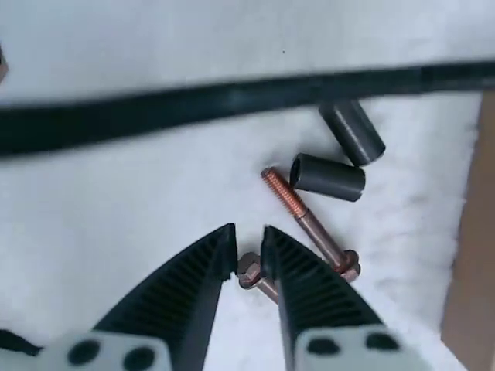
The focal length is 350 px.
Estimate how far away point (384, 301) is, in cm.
20.9
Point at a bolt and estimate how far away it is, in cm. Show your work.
Pixel: (344, 262)
Opposite edges: (260, 173), (358, 275)
Span in the image = √((358 - 260)² + (275 - 173)²) = 141 px
True span ≈ 7.5 cm
Depth = focal length · true span / span in the image = 350 · 7.5 / 141 = 18.6 cm
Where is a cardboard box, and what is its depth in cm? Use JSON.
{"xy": [468, 328], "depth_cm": 18.8}
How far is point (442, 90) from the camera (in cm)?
17.9
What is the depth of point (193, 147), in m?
0.169
